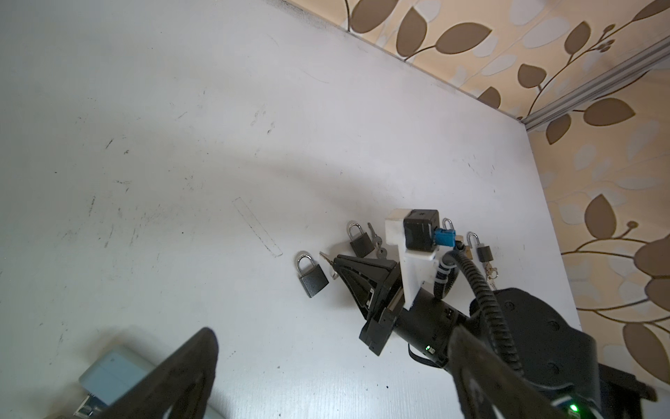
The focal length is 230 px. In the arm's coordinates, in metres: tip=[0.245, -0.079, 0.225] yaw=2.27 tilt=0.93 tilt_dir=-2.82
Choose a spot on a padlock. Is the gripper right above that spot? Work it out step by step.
Padlock: pixel (312, 280)
Where the gripper would land: (251, 321)
Error right in the image ≈ 0.070 m
Error up in the image ≈ 0.046 m
Image right, in the arm's axes = (cos(yaw), sin(yaw)) = (cos(2.27), sin(2.27)) = (-0.644, 0.765)
Image up, in the arm's axes = (-sin(yaw), cos(yaw)) = (-0.765, -0.644)
Move = error right × image right + error up × image up = 0.070 × (-0.644, 0.765) + 0.046 × (-0.765, -0.644) = (-0.080, 0.024) m
New position = tip + move = (0.245, -0.079) + (-0.080, 0.024) = (0.165, -0.055) m
Distance to move = √((-0.080)² + 0.024²) = 0.084 m
Lined up (within 0.02 m)? 0.084 ≥ 0.02, so no
